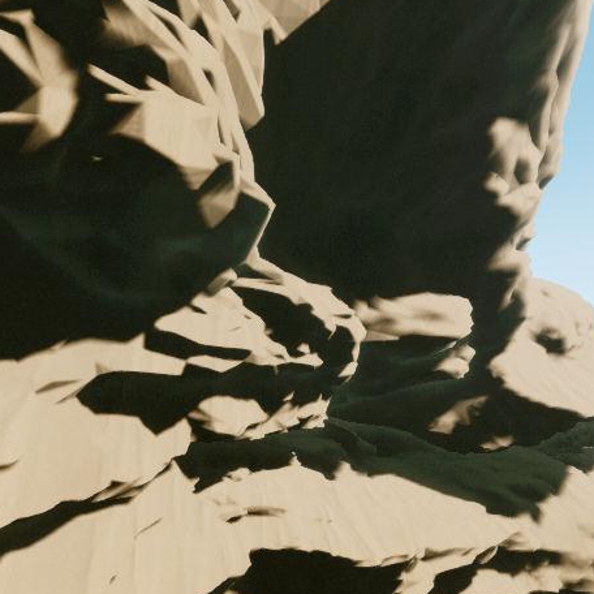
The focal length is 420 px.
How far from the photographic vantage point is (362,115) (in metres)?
20.9

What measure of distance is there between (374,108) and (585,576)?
26.8 metres

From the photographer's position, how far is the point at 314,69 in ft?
60.5

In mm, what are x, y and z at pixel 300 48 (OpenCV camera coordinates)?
(95, -10757, 17533)

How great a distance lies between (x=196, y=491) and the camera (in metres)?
15.3

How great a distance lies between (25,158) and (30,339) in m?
3.93

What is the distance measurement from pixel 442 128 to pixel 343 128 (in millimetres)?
5507

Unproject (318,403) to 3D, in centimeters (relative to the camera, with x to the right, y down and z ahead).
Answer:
(87, 466, 1889)

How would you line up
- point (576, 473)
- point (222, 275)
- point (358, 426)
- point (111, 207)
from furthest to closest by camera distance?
point (358, 426)
point (576, 473)
point (222, 275)
point (111, 207)

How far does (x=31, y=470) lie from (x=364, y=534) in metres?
13.2

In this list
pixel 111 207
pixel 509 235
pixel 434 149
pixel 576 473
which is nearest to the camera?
pixel 111 207

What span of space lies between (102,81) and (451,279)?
74.0 ft

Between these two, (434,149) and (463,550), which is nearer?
(463,550)

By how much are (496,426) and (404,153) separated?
17.1 meters

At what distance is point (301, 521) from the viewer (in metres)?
15.3

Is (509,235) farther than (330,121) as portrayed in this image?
Yes

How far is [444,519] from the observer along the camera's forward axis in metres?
21.8

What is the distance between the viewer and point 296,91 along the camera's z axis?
18153 mm

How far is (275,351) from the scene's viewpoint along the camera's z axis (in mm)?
15180

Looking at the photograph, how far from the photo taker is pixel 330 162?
21.5 m

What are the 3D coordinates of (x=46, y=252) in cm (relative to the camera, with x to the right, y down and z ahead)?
(-583, -105, 921)

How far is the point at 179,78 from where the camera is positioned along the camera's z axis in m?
8.85

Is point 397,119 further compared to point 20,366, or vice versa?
point 397,119
